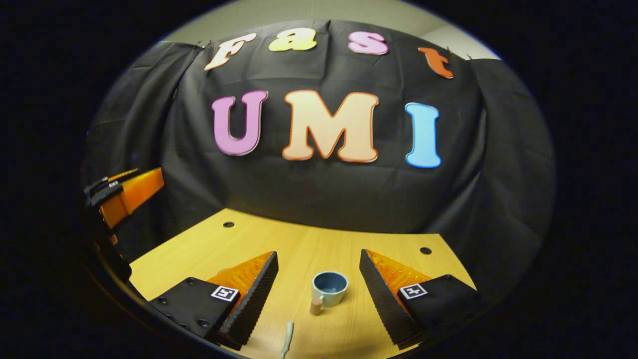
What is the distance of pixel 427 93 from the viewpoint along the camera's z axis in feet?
1.44

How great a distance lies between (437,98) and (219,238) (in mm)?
1092

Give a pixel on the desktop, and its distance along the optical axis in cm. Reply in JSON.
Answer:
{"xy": [299, 244], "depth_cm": 53.6}

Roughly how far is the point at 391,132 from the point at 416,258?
51.9 cm

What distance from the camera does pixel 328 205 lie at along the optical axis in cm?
63.7

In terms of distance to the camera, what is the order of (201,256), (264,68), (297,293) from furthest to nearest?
(264,68), (201,256), (297,293)

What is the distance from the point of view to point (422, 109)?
463mm

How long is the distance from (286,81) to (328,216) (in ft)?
2.15

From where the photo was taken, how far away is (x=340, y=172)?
0.59 m

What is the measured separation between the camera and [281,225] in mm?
658

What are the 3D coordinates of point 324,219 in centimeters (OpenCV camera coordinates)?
(1.9, 17.4, 66.2)

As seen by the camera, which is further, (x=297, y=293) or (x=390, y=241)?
(x=390, y=241)

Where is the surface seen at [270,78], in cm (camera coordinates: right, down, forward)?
(-20.0, -48.1, 48.8)

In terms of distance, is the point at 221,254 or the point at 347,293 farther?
the point at 221,254

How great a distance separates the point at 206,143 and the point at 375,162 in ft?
2.35

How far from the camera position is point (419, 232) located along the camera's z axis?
2.039 feet

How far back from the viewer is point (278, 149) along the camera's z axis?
1.949 ft

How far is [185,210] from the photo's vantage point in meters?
0.64
